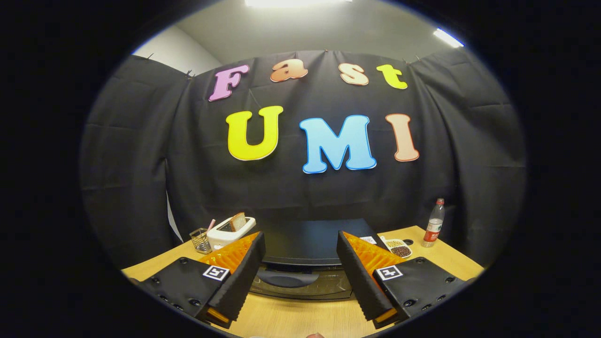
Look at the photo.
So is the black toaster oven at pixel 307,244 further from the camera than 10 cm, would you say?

Yes.

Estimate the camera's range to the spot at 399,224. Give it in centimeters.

Approximately 68.0 cm.

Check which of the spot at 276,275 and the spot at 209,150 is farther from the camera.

The spot at 209,150.

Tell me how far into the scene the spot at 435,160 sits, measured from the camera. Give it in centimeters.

Approximately 63.1 cm.

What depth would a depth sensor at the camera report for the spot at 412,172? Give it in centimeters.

Approximately 68.2 cm.

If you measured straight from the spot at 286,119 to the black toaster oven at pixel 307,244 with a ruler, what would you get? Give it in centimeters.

Approximately 66.4 cm.

